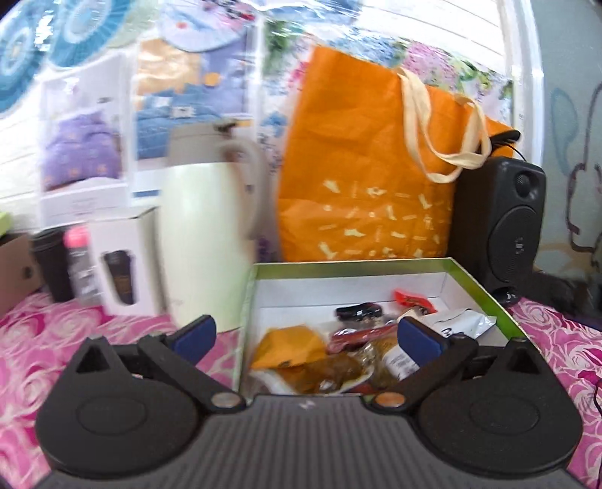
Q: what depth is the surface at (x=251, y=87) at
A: 13.7 inches
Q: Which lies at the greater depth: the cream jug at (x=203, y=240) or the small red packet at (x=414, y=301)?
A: The small red packet
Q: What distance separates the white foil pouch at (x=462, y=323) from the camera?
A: 10.4 inches
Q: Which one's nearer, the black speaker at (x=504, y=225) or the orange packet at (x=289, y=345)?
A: The orange packet
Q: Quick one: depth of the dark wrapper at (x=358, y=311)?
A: 12.4 inches
